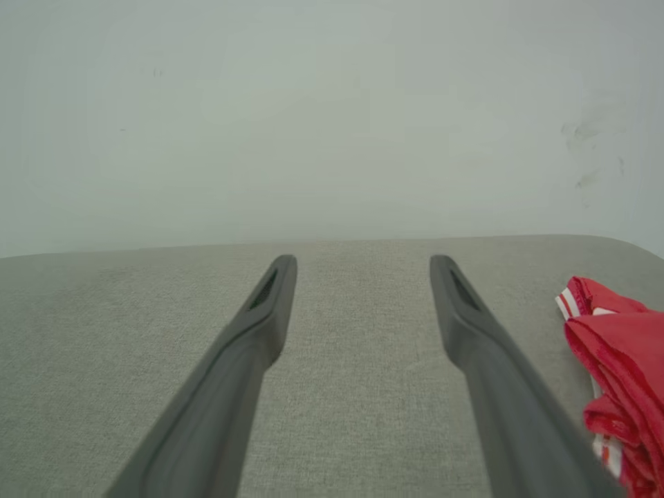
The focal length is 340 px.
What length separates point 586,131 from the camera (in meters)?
0.53

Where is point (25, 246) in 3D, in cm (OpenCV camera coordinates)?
(-73.9, -0.6, 84.6)

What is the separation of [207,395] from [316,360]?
0.22 m

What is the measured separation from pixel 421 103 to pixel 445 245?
0.873ft

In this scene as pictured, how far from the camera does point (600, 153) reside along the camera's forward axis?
1.773ft

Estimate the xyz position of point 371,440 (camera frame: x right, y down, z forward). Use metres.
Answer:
(0.025, 0.120, 0.210)

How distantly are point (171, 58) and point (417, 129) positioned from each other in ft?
1.45

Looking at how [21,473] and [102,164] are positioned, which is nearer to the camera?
[21,473]

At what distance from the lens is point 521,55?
1.644 feet

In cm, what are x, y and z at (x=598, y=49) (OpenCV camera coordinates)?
(41.4, -31.2, 47.6)

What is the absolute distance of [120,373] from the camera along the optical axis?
288 millimetres

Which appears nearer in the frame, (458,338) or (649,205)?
(458,338)

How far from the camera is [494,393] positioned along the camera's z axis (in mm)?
65

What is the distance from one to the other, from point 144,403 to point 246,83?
522mm

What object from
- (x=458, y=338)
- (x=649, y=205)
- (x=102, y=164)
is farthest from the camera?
(x=102, y=164)

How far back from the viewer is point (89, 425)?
0.805 feet

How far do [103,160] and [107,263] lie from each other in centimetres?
30.6

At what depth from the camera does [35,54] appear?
0.63 metres

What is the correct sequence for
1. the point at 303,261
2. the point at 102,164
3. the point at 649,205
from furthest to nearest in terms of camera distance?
the point at 102,164, the point at 649,205, the point at 303,261

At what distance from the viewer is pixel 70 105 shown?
2.178ft

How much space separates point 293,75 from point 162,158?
30.8 cm

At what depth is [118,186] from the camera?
72.2cm

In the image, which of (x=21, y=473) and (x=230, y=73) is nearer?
(x=21, y=473)
